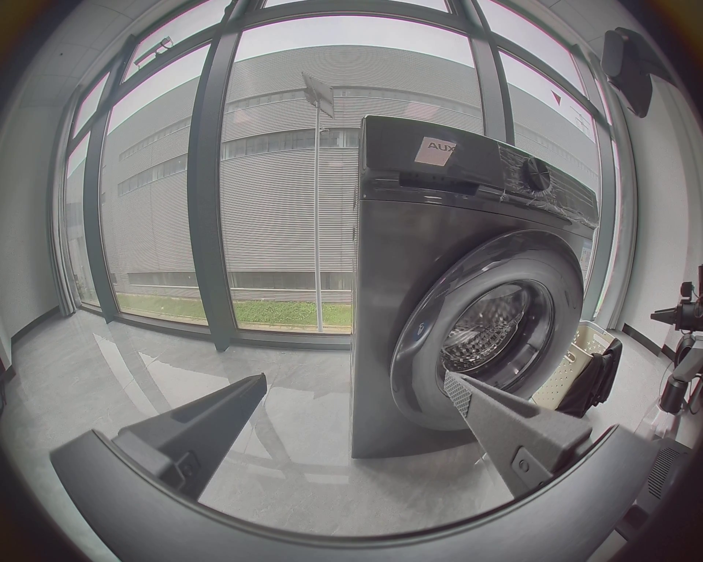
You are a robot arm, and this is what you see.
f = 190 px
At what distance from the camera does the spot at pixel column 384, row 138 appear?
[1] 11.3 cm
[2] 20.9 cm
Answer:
[2] 20.9 cm
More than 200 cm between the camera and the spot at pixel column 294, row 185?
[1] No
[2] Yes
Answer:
[1] No
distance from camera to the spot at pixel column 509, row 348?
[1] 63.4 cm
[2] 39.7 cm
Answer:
[2] 39.7 cm
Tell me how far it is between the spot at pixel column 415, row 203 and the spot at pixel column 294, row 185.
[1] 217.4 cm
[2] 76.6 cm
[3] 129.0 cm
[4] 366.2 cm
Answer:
[2] 76.6 cm
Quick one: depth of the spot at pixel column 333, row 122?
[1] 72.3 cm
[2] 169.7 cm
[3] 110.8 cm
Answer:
[1] 72.3 cm
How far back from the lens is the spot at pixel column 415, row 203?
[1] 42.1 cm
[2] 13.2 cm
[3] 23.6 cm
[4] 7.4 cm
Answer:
[3] 23.6 cm
